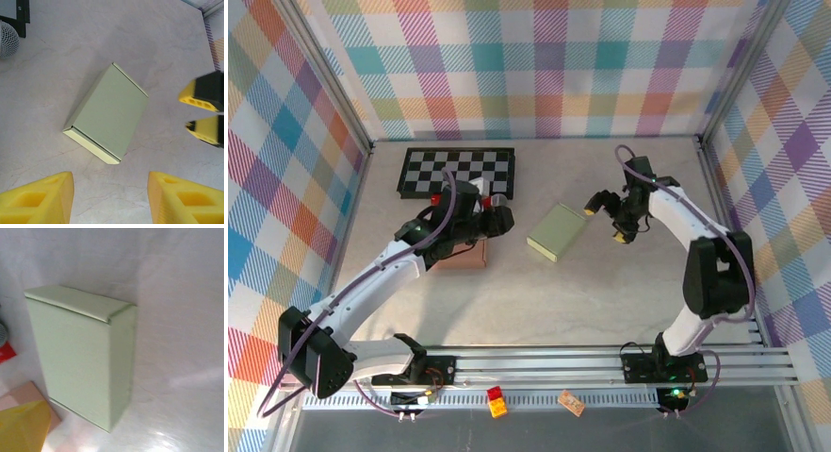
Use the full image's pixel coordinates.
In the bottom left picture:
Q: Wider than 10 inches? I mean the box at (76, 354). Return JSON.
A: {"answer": false}
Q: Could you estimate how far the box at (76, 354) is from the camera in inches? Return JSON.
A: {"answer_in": 7.2}
